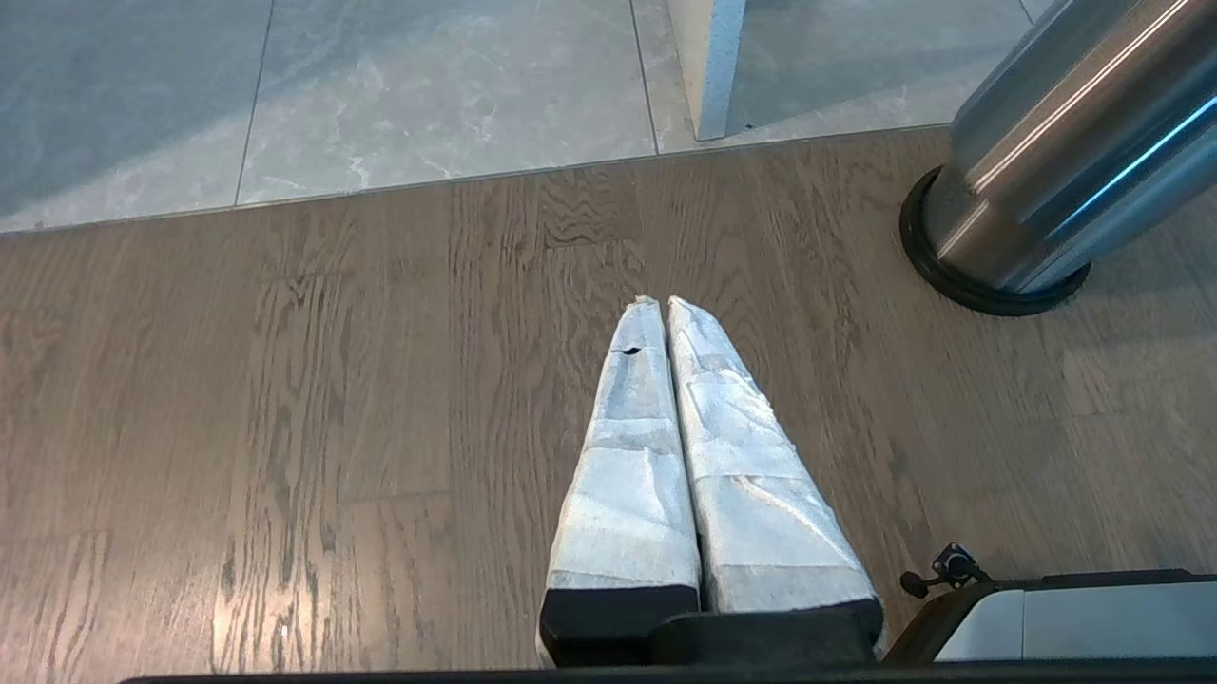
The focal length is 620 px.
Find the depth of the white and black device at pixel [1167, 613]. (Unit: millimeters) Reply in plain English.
The depth is 400 mm.
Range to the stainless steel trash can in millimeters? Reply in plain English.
517 mm or so.
